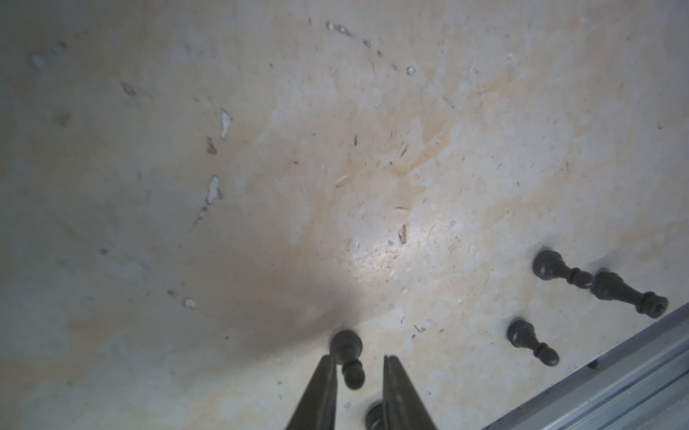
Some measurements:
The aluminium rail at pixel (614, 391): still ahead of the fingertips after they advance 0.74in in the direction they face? yes
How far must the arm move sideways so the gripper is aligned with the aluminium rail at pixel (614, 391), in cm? right: 20cm
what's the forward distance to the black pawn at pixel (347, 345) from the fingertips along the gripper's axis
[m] 0.01m
